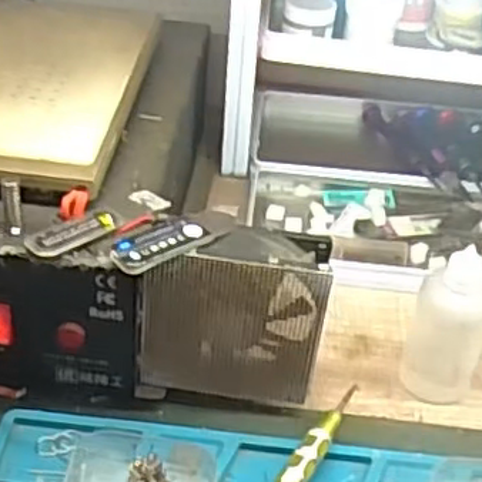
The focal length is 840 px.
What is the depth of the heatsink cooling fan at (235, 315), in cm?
38.7
